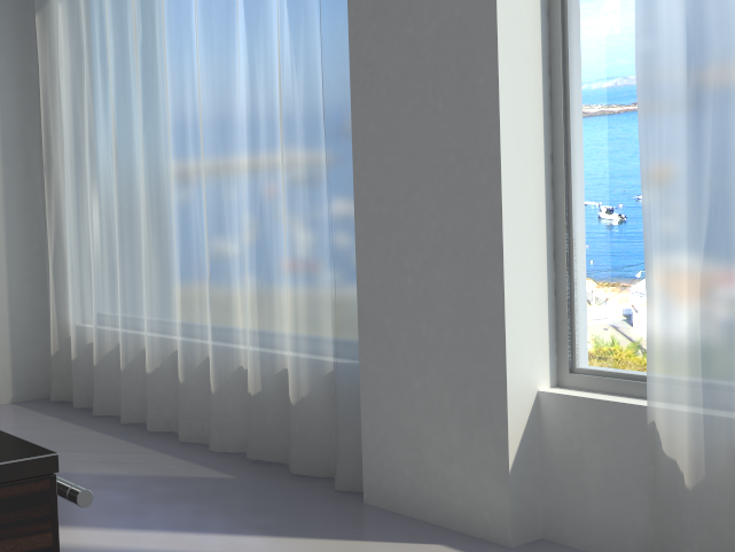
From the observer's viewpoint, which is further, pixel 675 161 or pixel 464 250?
pixel 464 250

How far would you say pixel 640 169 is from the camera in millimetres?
3045

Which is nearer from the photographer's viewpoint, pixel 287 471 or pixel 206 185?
pixel 287 471

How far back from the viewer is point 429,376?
363 cm

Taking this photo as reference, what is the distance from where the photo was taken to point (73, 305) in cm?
601

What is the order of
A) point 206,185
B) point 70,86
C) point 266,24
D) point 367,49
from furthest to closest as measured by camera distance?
point 70,86 > point 206,185 > point 266,24 > point 367,49

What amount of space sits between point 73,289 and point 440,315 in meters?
3.16

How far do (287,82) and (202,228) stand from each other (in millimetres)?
1036

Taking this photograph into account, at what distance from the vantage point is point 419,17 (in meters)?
3.56

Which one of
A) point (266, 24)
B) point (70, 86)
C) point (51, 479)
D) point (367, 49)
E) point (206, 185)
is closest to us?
point (51, 479)

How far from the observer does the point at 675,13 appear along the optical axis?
2.86 meters

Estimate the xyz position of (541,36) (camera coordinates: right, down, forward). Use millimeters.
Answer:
(579, -800, 3426)

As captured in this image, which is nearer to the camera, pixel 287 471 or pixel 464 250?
pixel 464 250

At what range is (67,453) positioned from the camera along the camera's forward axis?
491 cm

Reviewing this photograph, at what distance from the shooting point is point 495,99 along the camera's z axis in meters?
3.31

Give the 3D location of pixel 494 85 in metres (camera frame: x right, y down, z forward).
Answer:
(0.41, -0.62, 3.31)

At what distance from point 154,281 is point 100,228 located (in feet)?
2.25

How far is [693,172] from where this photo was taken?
2847mm

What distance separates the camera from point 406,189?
12.0 ft

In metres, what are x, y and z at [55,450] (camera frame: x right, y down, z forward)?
(-1.55, 0.87, 4.99)

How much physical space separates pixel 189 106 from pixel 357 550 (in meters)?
2.49

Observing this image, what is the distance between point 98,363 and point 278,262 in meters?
1.84

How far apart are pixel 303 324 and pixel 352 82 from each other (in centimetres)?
105
